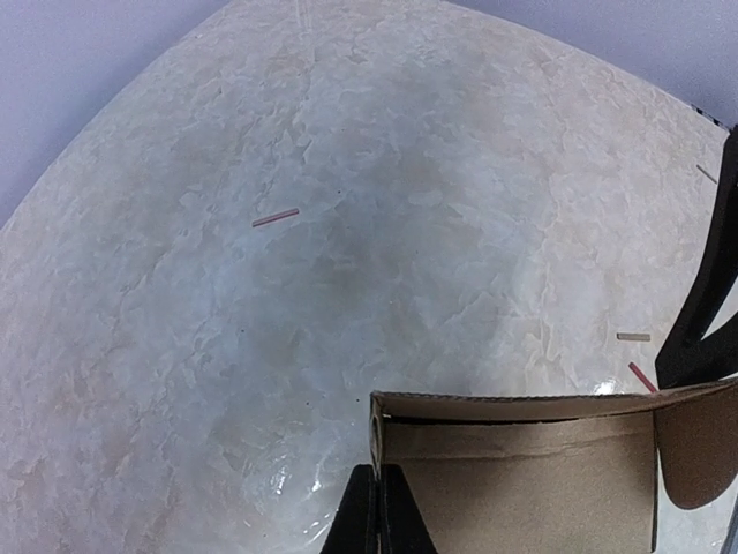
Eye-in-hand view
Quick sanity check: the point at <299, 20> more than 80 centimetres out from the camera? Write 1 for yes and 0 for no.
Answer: 0
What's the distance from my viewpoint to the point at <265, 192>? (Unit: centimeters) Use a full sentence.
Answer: The distance between the camera and the point at <265, 192> comes out to 30.2 centimetres.
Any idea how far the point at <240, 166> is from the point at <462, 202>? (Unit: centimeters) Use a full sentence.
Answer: The 3D distance between the point at <240, 166> and the point at <462, 202> comes to 18.0 centimetres.
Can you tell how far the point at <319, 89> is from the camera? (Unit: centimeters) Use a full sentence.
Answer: The distance between the camera and the point at <319, 89> comes out to 35.4 centimetres.
